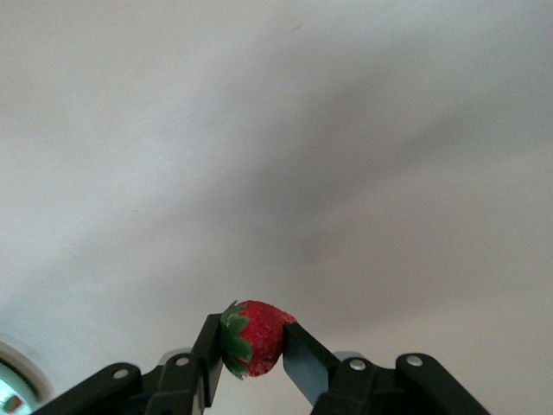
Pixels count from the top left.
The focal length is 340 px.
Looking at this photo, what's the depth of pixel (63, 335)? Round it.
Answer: about 0.50 m
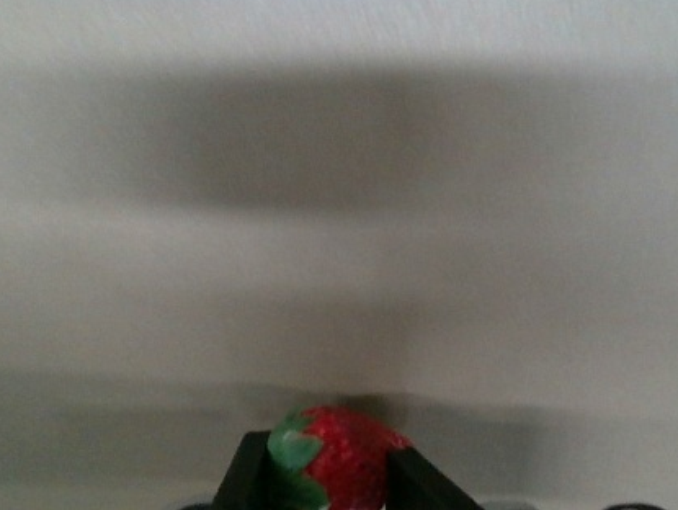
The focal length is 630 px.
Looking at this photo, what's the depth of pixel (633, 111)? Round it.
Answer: about 0.13 m
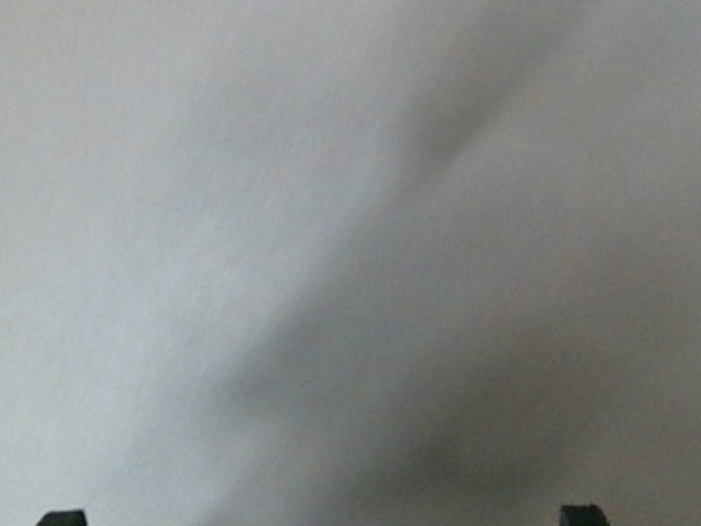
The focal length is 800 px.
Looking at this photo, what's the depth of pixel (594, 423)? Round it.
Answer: about 0.25 m
